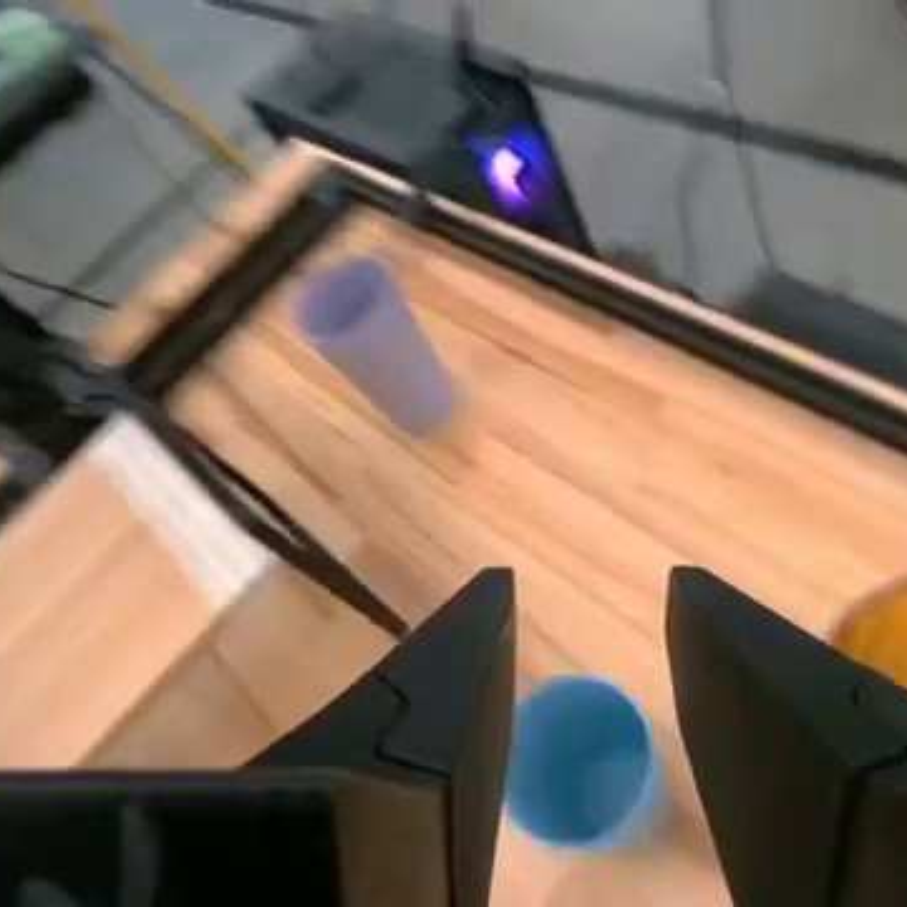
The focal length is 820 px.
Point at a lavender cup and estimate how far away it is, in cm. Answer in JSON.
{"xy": [356, 318], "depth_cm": 58.7}
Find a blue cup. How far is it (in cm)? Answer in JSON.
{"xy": [585, 797], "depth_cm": 45.6}
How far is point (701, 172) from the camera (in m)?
1.954
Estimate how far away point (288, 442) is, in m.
0.699
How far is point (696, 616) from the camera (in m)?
0.091
